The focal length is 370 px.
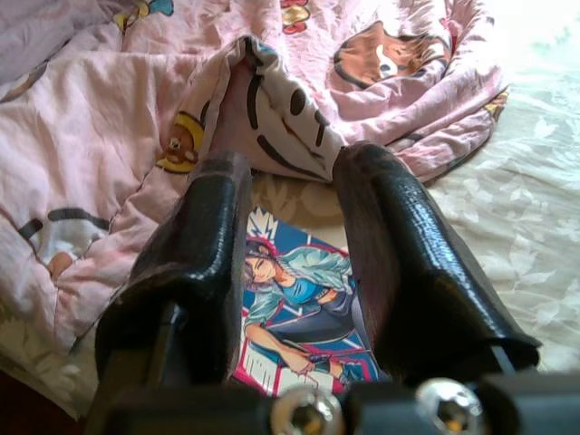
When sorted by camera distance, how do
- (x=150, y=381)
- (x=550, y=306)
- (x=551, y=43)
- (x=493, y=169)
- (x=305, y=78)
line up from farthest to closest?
1. (x=551, y=43)
2. (x=305, y=78)
3. (x=493, y=169)
4. (x=550, y=306)
5. (x=150, y=381)

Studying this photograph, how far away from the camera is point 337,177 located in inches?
4.01

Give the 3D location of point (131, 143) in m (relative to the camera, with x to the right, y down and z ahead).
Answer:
(-0.163, -0.073, 0.380)

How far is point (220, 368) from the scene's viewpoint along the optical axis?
83mm

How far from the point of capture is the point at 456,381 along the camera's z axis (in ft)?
0.235

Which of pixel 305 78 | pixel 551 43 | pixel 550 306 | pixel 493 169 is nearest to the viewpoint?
pixel 550 306

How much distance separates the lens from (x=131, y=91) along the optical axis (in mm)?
390

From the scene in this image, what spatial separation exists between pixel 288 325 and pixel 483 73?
1.351 feet

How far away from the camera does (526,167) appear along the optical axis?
17.45 inches

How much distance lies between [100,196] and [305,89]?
8.74 inches

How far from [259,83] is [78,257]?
9.27 inches

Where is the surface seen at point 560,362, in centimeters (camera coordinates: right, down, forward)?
(22.9, 12.5, 30.6)

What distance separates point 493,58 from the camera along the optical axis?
49.7cm

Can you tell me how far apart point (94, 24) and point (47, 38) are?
75 millimetres

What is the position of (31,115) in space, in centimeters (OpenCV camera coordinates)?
(-25.0, -9.5, 35.3)

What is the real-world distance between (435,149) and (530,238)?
0.139 meters

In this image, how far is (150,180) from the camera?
367mm

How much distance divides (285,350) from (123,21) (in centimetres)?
57.9

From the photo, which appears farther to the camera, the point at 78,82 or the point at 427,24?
the point at 427,24

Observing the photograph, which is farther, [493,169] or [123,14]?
[123,14]

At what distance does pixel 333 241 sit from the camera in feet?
1.231

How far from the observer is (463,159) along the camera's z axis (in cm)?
44.9
